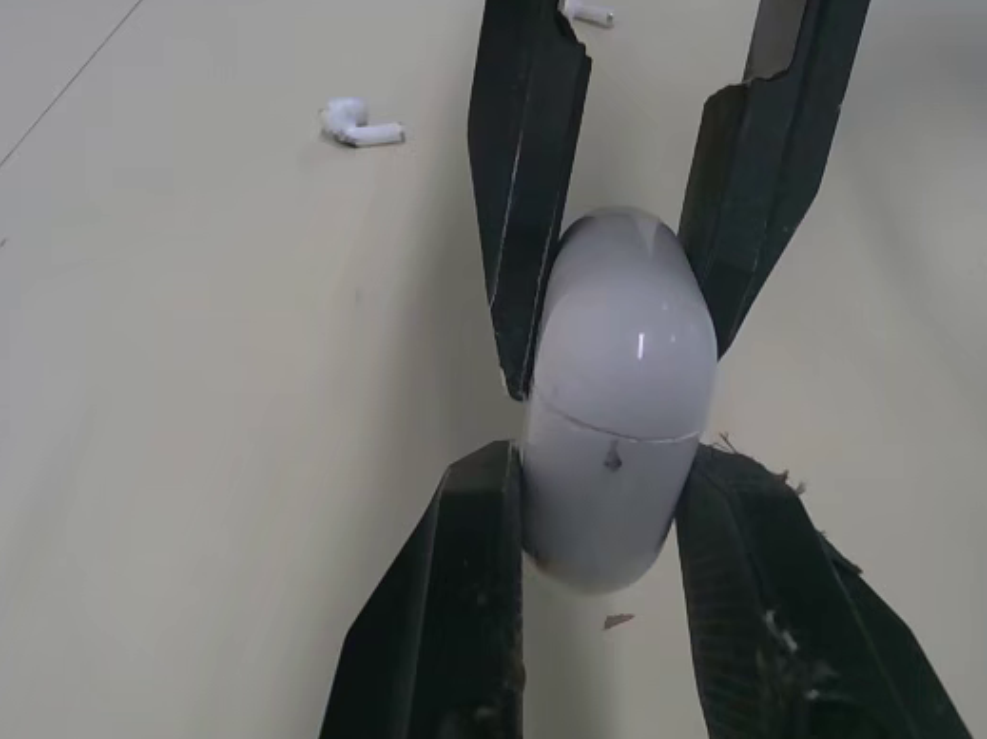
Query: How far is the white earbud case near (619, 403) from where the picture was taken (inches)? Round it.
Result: Approximately 3 inches.
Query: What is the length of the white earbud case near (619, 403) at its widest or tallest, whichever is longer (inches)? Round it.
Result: It's 2 inches long.
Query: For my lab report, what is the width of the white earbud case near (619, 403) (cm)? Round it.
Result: I'd say 2 centimetres.
